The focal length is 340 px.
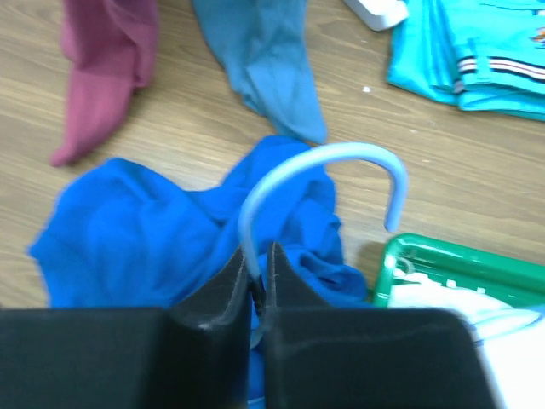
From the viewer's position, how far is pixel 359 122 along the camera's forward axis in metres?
0.342

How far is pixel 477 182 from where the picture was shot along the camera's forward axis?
0.322m

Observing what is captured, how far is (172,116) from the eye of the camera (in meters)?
0.356

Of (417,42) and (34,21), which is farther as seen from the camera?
(34,21)

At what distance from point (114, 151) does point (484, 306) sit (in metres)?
0.389

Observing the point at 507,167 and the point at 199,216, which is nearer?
the point at 199,216

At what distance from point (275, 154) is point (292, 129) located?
0.037 m

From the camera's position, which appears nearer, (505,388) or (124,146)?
(505,388)

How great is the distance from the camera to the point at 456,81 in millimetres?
322

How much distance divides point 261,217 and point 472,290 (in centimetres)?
20.1

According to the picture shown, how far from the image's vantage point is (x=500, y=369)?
27.5cm

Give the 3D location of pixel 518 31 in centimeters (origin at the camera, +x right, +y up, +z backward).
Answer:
(23.7, 17.0, -32.1)

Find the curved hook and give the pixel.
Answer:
[328, 158]

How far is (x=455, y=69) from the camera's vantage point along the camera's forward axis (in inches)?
12.71

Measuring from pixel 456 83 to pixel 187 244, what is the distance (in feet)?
0.969

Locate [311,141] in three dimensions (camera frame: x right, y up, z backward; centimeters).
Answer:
(3.7, 6.5, -33.7)

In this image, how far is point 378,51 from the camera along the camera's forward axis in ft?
1.167

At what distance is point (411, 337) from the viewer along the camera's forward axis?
0.032 m
